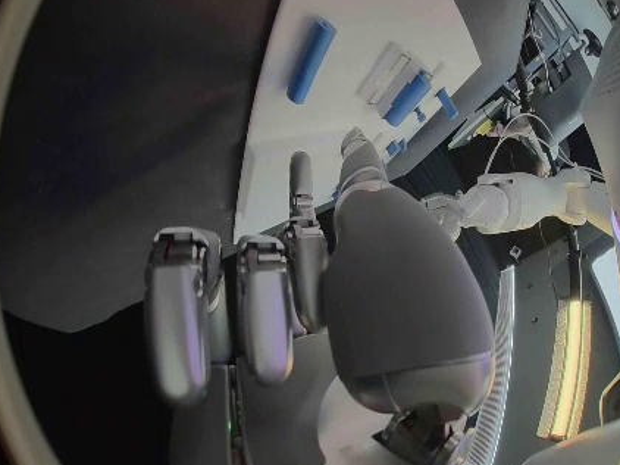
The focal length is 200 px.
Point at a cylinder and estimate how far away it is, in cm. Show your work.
Location: (313, 59)
Opposite edges: (293, 102), (327, 21)
Size in the image = sqrt((327 - 293)^2 + (102 - 21)^2) = 88 px
Actual size ≈ 4.9 cm
Distance from the camera = focal length * actual size / size in the image = 200 * 4.9 / 88 = 11.1 cm
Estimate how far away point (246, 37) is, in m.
0.088
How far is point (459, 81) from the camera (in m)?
0.286
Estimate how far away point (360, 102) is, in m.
0.200
